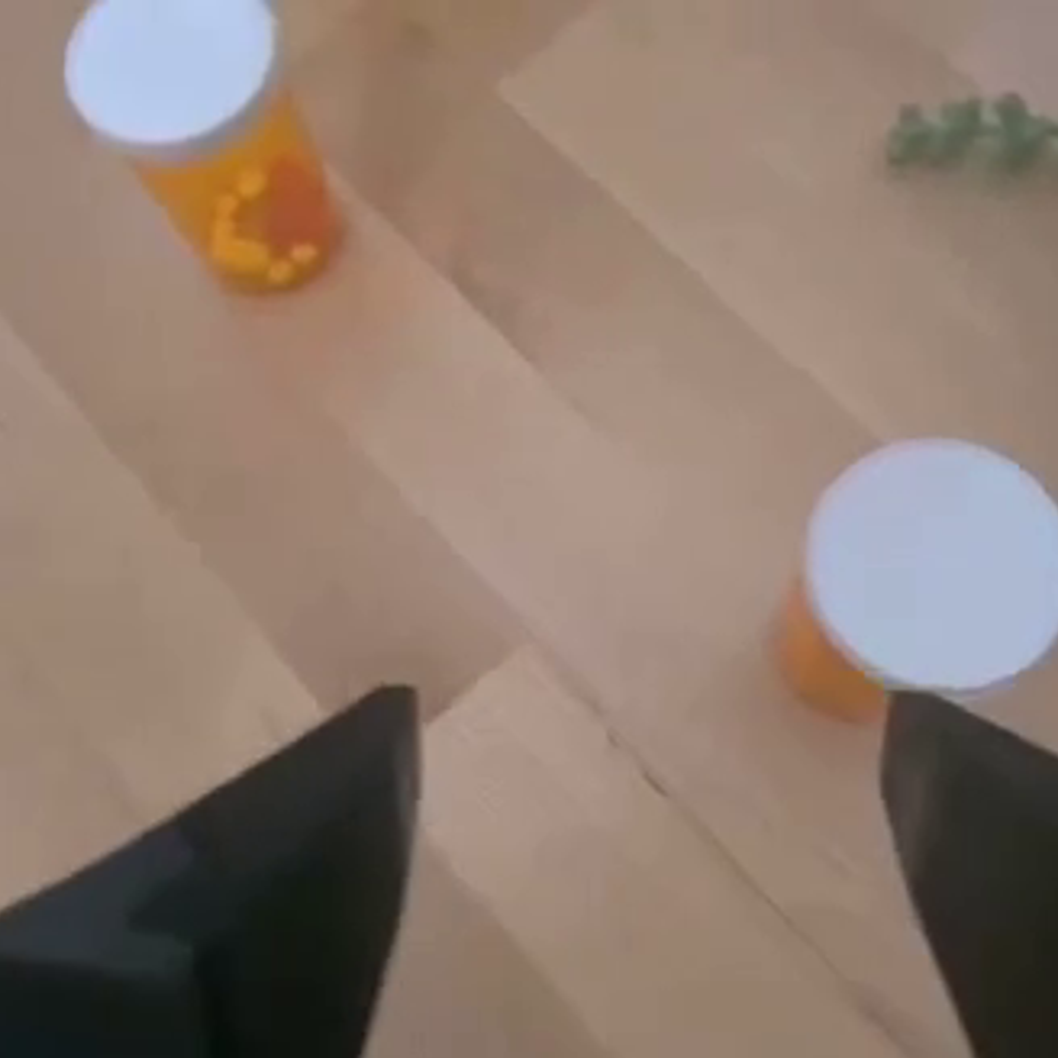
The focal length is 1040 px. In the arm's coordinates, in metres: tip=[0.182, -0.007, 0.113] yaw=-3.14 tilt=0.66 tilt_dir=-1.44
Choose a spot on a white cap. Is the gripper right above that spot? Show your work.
White cap: at (937, 546)
Spot straight below the gripper: (651, 826)
Gap right in the image ≈ 0.049 m
Gap up in the image ≈ 0.042 m
Image right, in the arm's axes = (cos(yaw), sin(yaw)) = (cos(-3.14), sin(-3.14)) = (-1.000, -0.002)
Image up, in the arm's axes = (-sin(yaw), cos(yaw)) = (0.002, -1.000)
Move = gap right × image right + gap up × image up = 0.049 × (-1.000, -0.002) + 0.042 × (0.002, -1.000) = (-0.049, -0.042) m
Goal = tip + move = (0.182, -0.007) + (-0.049, -0.042) = (0.133, -0.049) m
Length of the move = √((-0.049)² + (-0.042)²) = 0.065 m
Lined up (within 0.02 m)? 0.065 ≥ 0.02, so no
